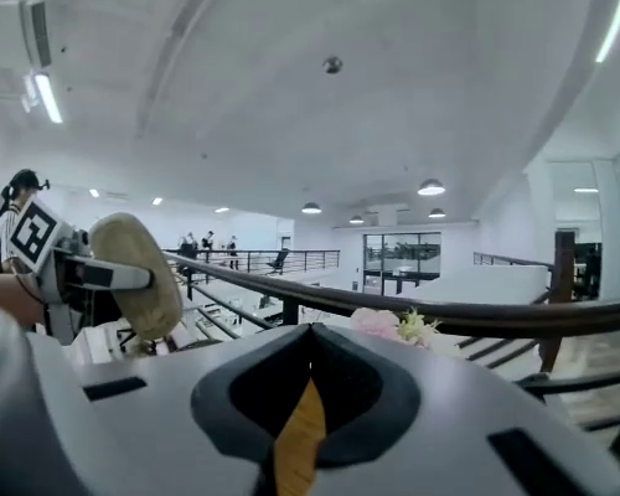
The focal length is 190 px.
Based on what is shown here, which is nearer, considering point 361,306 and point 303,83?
point 361,306

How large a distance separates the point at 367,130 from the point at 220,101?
8.788ft

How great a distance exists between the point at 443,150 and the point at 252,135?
4.108m

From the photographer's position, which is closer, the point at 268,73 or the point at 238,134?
the point at 268,73

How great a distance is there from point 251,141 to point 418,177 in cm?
439.2

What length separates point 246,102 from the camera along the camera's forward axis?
242.2cm

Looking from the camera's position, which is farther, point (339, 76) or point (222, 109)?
point (222, 109)

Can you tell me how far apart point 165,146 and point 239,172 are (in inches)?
67.17

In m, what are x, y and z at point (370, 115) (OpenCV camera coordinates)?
(1.047, -2.277, 2.701)

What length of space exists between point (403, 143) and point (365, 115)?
3.807ft

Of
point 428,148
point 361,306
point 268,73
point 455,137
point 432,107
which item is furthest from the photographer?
point 428,148

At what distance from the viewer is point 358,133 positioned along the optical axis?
3.162 meters

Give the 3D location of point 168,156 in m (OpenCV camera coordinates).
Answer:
(-2.832, -1.743, 2.937)

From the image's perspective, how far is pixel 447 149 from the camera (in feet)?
10.448

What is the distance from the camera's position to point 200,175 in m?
3.494

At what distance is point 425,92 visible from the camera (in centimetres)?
200.9

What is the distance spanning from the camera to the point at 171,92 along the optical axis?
6.374 feet

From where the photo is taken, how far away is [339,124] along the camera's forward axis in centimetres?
297.8

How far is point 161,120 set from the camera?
8.191 feet

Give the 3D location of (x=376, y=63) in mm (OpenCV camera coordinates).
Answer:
(871, -2395, 1709)

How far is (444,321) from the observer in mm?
386

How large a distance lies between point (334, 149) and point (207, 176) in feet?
9.309

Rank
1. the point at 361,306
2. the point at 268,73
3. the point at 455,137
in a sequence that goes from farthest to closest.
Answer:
the point at 455,137 → the point at 268,73 → the point at 361,306
